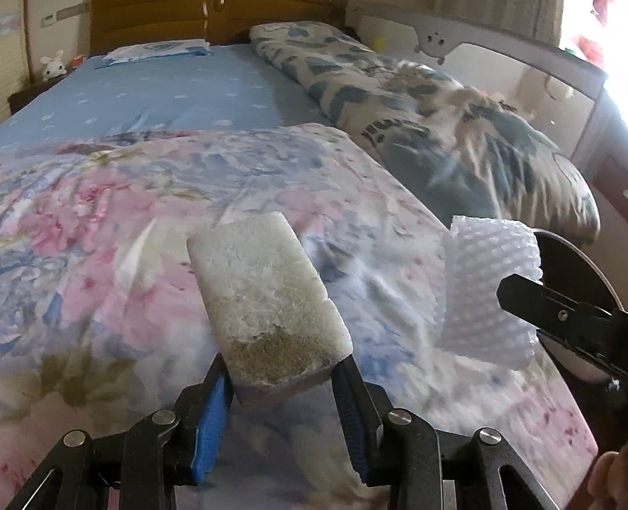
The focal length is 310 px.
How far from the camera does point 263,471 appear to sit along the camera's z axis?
119 mm

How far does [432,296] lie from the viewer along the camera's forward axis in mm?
222

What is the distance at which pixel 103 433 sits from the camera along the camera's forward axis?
0.112 metres

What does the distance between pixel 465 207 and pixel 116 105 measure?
908 mm

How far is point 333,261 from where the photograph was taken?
23.0 centimetres

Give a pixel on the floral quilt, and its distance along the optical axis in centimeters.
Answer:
[94, 277], 18.2 centimeters

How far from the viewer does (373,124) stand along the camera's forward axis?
1.515 feet

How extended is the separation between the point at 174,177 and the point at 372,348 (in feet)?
0.810

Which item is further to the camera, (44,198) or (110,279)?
(44,198)

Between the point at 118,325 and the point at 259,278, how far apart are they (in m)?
0.112

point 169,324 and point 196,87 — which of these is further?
point 196,87

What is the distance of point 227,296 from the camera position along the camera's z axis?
112mm

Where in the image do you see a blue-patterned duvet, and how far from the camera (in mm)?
(447, 121), 500 mm

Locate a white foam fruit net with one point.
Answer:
[482,292]

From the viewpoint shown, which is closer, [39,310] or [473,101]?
[39,310]

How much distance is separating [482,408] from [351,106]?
60.5cm

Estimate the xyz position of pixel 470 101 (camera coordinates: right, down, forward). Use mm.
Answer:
(418, -406, 671)

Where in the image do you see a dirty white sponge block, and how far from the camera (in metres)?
(266, 292), 0.114 metres

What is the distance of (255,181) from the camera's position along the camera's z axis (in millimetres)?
298

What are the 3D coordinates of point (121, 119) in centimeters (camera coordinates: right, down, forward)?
(-46.3, -35.1, 61.2)

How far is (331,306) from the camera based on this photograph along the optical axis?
115 mm
